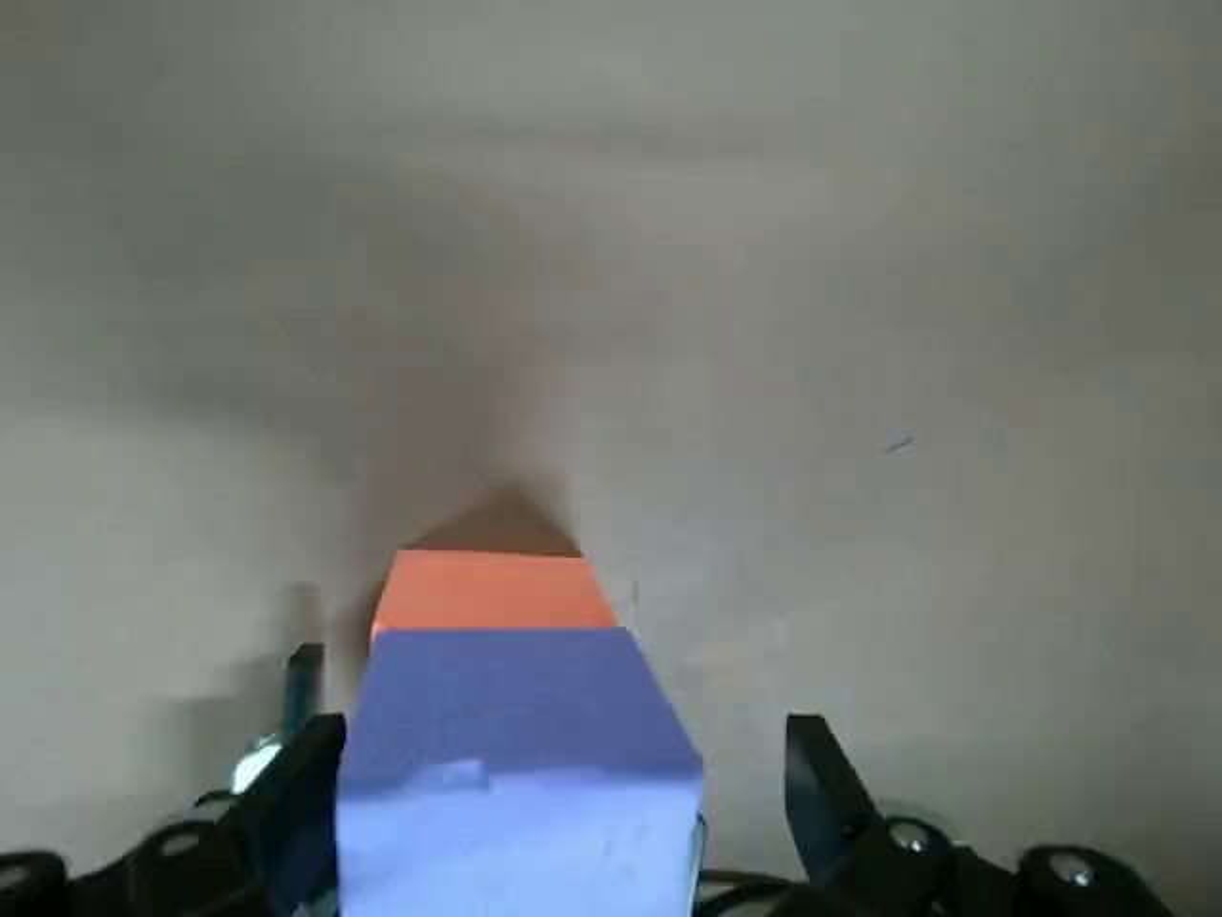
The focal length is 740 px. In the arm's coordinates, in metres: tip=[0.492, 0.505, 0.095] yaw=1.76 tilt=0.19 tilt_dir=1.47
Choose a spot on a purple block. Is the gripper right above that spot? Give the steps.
Purple block: pixel (518, 725)
Spot straight below the gripper: (573, 720)
Error right in the image ≈ -0.013 m
Error up in the image ≈ 0.019 m
Image right, in the arm's axes = (cos(yaw), sin(yaw)) = (cos(1.76), sin(1.76)) = (-0.188, 0.982)
Image up, in the arm's axes = (-sin(yaw), cos(yaw)) = (-0.982, -0.188)
Move = error right · image right + error up · image up = -0.013 · (-0.188, 0.982) + 0.019 · (-0.982, -0.188) = (-0.016, -0.016) m
Goal = tip + move = (0.492, 0.505) + (-0.016, -0.016) = (0.476, 0.489) m
Distance to move = √((-0.016)² + (-0.016)²) = 0.023 m
Lined up (within 0.02 m)? 0.023 ≥ 0.02, so no
